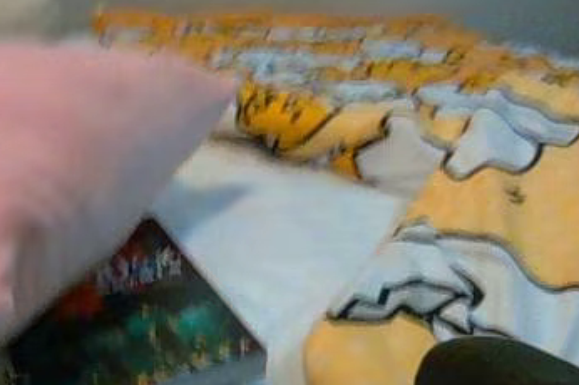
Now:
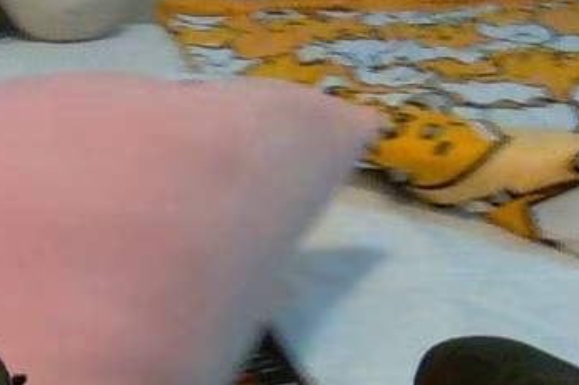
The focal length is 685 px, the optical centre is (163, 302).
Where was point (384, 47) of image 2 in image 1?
[281, 58]
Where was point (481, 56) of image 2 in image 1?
[357, 66]
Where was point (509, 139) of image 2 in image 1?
[339, 110]
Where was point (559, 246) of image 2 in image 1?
[377, 185]
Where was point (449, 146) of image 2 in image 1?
[298, 116]
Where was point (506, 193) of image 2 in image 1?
[339, 149]
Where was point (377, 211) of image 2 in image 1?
[251, 165]
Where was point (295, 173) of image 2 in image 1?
[171, 109]
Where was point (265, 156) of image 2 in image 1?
[149, 94]
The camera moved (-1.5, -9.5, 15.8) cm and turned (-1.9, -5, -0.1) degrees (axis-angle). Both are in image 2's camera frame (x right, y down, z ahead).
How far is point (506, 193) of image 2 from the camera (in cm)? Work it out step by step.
Match in image 1: (339, 149)
Lens distortion: small
With the camera's turn undone = (339, 149) rotated by (1.9, 5, 0.1) degrees = (406, 121)
Shift in x = 406 - 506 = -100 px
Pixels from centre = 406 - 163 = 243 px
Depth = (focal length * move right - pixels from centre * move ahead) / shift = (685 * (-1.5) - 243 * 15.8) / (-100) = (-1027.5 - 3839.4) / (-100) = -4866.9 / (-100) = 48.7 cm
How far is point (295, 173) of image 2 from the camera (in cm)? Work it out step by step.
Match in image 1: (171, 109)
Lens distortion: small
With the camera's turn undone = (171, 109) rotated by (1.9, 5, 0.1) degrees = (232, 83)
Shift in y = 83 - 173 = -90 px
Pixels from centre = 83 - 302 = -219 px
Depth = (focal length * move down - pixels from centre * move ahead) / shift = (685 * (-9.5) - (-219) * 15.8) / (-90) = (-6507.5 - (-3460.2)) / (-90) = -3047.3 / (-90) = 33.9 cm
